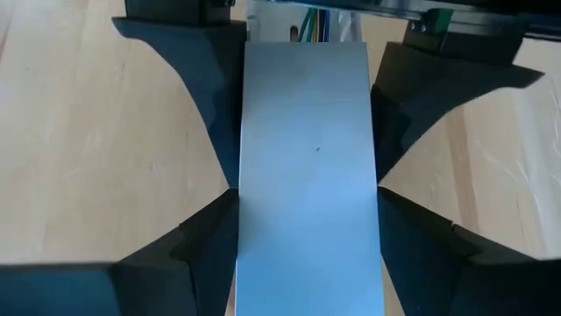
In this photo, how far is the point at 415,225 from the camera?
76 mm

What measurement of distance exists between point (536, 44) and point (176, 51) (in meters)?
0.223

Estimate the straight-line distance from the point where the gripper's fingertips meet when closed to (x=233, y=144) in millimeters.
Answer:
37

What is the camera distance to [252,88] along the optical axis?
106 millimetres

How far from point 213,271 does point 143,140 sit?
0.368 feet

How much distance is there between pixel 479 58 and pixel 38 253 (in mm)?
202

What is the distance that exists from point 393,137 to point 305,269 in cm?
5.5

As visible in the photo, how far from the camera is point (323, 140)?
0.334 ft

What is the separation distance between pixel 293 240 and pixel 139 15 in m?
0.080

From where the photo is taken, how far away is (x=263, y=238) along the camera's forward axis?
9.3 centimetres

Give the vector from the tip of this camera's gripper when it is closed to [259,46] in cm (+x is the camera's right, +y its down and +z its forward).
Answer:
(-1.8, -6.2, 0.1)

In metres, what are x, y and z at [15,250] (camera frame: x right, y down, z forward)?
(-0.132, 0.046, 0.142)

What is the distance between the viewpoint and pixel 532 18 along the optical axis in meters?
0.079

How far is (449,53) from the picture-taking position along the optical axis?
80 mm

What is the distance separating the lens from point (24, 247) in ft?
0.467

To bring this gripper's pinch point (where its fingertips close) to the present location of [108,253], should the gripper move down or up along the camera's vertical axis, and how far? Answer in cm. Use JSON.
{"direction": "down", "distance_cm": 2.9}

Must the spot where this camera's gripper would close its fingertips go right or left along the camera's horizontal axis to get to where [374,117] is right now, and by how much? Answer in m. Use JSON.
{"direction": "right", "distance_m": 0.028}

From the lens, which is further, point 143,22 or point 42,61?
point 42,61

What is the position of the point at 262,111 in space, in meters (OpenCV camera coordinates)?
(-0.006, -0.017, 0.104)

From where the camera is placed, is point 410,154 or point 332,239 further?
point 410,154

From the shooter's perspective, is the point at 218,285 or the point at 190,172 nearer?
the point at 218,285

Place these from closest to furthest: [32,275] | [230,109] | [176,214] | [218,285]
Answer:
[32,275] → [218,285] → [230,109] → [176,214]

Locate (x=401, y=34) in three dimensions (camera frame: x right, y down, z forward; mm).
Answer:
(78, -79, 180)

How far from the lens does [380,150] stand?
0.353 feet

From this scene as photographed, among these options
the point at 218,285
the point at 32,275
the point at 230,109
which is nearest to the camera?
the point at 32,275

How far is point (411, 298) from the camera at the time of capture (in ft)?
0.254

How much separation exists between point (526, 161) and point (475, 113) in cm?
3.9
